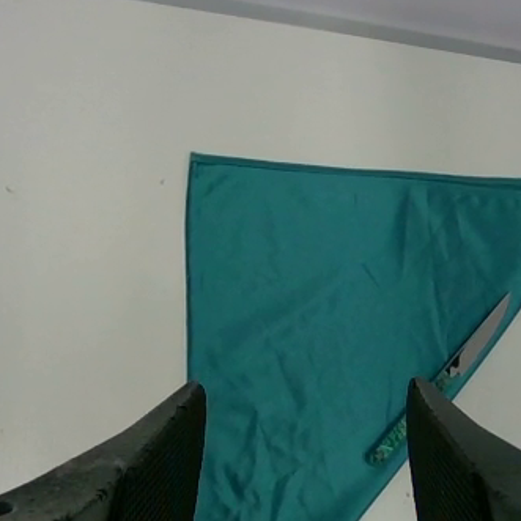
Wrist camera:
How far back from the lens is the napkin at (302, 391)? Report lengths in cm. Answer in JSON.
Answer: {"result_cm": 54.7}
